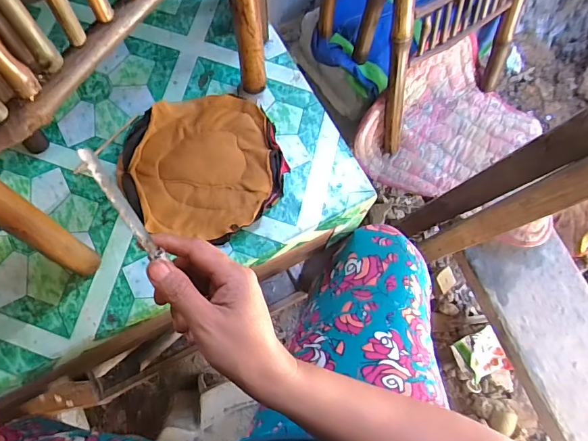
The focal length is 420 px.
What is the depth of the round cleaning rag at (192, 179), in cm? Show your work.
Opposite edges: (116, 169), (289, 169)
True size ≈ 18.3 cm
Size in pixels = 289 - 116 = 173 px
Depth = focal length · true size / size in pixels = 420 · 18.3 / 173 = 44.4 cm
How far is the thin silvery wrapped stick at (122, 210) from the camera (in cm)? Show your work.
Opposite edges: (81, 148), (160, 259)
True size ≈ 8.9 cm
Size in pixels = √((160 - 81)² + (259 - 148)²) = 136 px
Depth = focal length · true size / size in pixels = 420 · 8.9 / 136 = 27.5 cm
